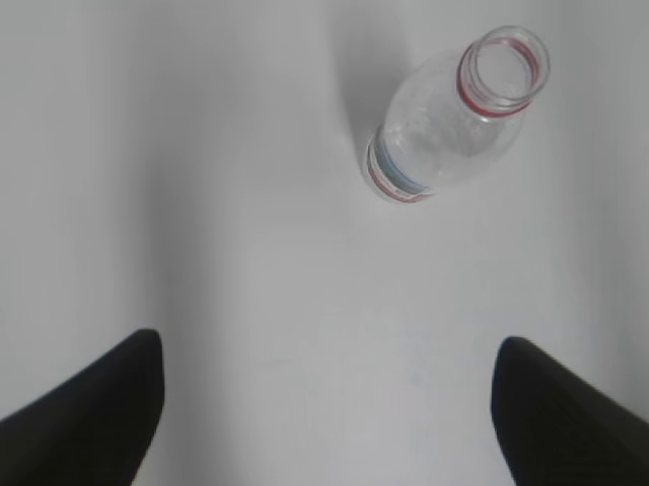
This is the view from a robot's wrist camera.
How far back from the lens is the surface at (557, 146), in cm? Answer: about 39.7 centimetres
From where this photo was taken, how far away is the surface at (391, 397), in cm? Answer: about 38.3 centimetres
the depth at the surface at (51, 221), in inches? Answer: about 16.6 inches
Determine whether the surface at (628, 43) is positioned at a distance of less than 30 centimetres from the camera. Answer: no
